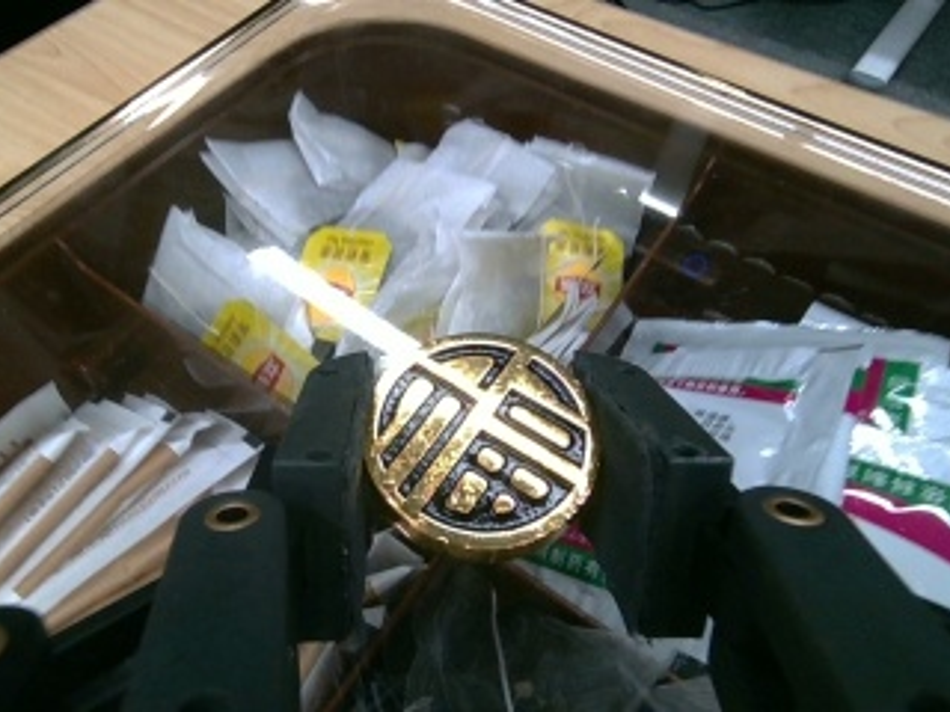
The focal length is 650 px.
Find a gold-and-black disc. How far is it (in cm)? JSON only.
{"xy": [482, 455], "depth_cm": 8.8}
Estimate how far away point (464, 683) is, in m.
0.110
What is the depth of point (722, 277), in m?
0.195
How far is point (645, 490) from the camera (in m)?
0.074
